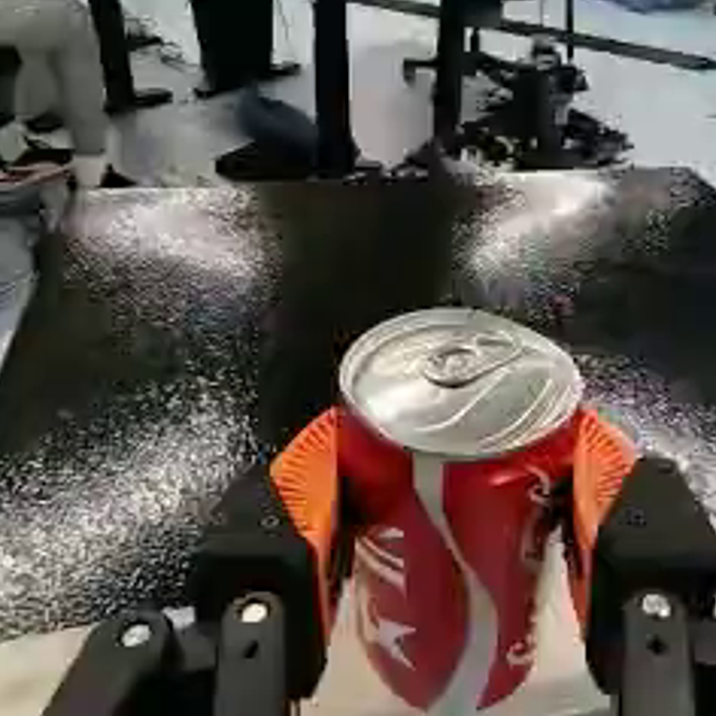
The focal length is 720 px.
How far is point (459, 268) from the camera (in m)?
0.431
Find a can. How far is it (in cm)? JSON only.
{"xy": [459, 401], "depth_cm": 16.5}
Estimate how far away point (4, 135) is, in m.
2.195
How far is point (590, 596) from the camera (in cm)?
13.8
